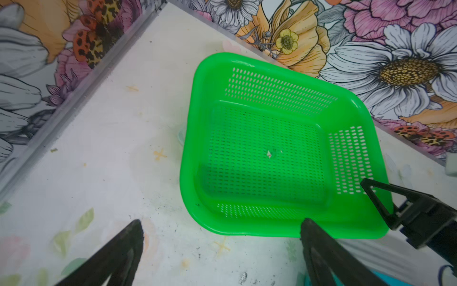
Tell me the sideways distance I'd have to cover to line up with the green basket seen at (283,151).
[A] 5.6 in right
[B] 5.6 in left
A
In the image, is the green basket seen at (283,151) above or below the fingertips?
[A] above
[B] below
A
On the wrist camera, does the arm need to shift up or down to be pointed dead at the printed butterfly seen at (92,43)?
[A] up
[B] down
A
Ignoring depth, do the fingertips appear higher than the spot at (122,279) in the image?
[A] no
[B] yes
B
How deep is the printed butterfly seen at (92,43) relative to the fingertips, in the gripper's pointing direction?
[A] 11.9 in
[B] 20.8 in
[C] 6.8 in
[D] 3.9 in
A
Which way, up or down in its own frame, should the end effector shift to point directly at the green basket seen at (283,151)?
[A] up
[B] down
B
